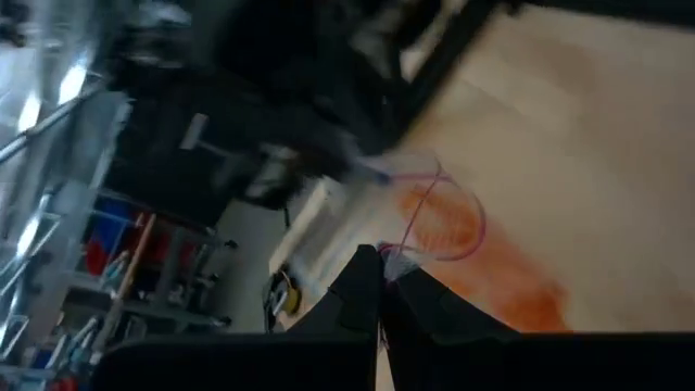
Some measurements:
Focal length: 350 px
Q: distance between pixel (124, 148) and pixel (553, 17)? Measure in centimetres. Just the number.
446.8

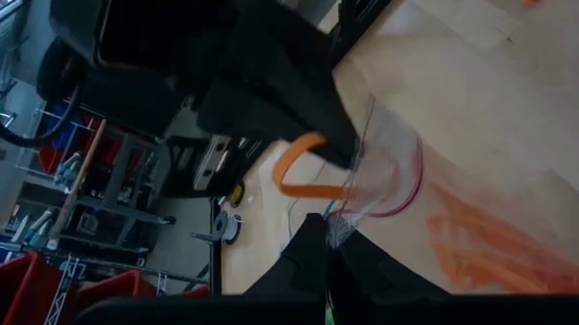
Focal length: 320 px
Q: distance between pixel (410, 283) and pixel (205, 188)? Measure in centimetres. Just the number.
16.8

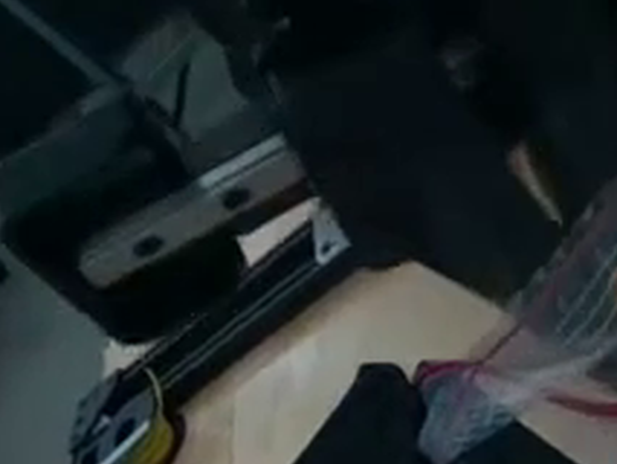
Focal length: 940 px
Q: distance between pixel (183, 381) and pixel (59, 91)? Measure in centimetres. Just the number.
408.8

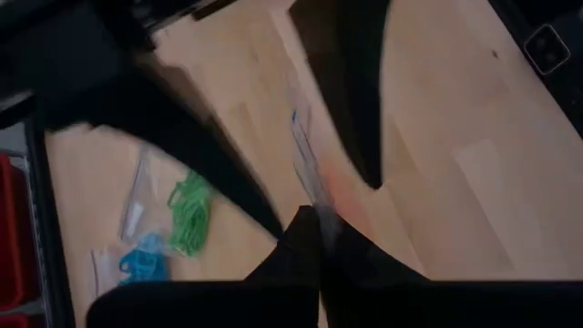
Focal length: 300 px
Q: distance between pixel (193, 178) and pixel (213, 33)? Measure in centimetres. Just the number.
23.1

